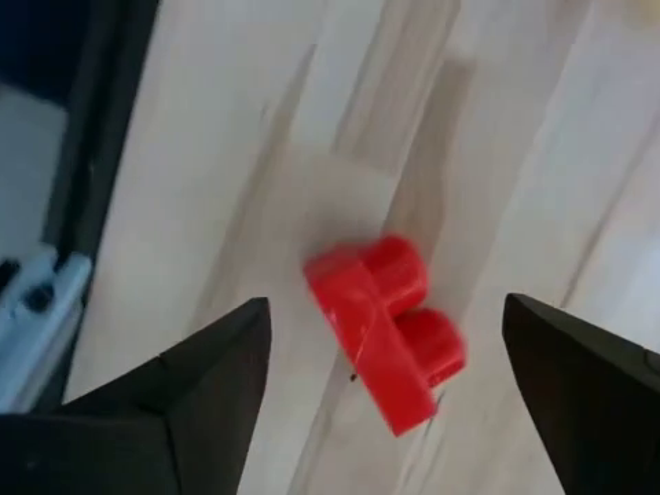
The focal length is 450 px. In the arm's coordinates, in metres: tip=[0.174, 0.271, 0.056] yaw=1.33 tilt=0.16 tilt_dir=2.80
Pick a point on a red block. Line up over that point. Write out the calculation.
Red block: pixel (385, 334)
Spot straight below the gripper: (386, 279)
Gap right in the picture ≈ 0.000 m
Gap up in the picture ≈ -0.017 m
Picture right, in the arm's axes = (cos(yaw), sin(yaw)) = (cos(1.33), sin(1.33)) = (0.238, 0.971)
Picture up, in the arm's axes = (-sin(yaw), cos(yaw)) = (-0.971, 0.238)
Move = gap right × picture right + gap up × picture up = 0.000 × (0.238, 0.971) + (-0.017) × (-0.971, 0.238) = (0.017, -0.004) m
Goal = tip + move = (0.174, 0.271) + (0.017, -0.004) = (0.191, 0.267) m
Distance to move = √(0.017² + (-0.004)²) = 0.017 m
Lined up to begin with (within 0.02 m)? 0.017 < 0.02, so yes
